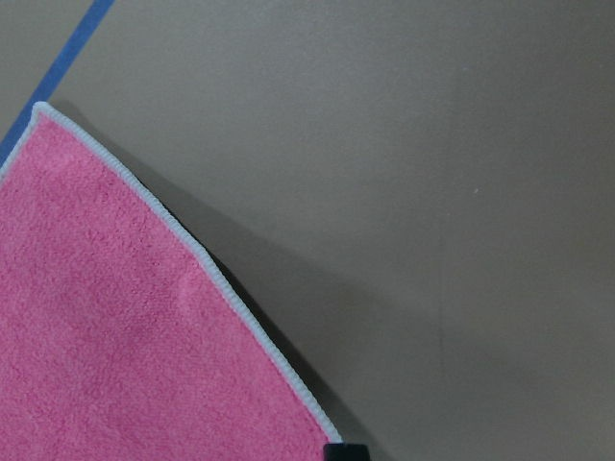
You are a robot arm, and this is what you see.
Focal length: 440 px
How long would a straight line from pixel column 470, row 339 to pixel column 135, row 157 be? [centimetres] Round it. 18 centimetres.
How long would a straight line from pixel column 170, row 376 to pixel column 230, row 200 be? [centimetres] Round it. 9 centimetres.
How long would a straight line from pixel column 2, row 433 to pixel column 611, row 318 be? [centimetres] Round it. 30 centimetres.
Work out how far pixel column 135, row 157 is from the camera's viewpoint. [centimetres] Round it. 23 centimetres.
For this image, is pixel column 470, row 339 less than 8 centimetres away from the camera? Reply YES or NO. NO.
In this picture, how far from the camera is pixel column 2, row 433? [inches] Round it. 9 inches.
